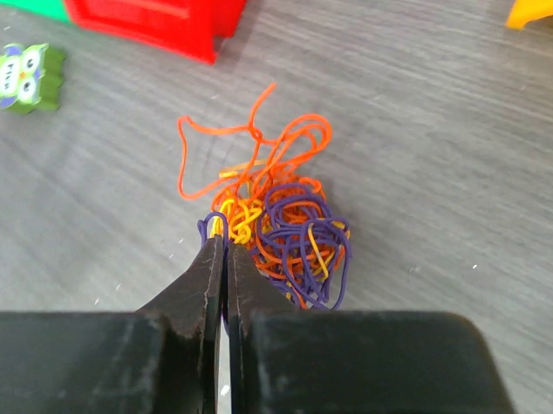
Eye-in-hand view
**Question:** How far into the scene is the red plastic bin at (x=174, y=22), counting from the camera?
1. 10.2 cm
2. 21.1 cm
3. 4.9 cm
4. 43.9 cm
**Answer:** 2

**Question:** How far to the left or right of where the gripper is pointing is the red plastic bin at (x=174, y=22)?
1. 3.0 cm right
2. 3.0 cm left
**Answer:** 2

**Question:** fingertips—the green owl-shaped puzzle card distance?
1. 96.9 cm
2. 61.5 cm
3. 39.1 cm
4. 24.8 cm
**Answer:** 4

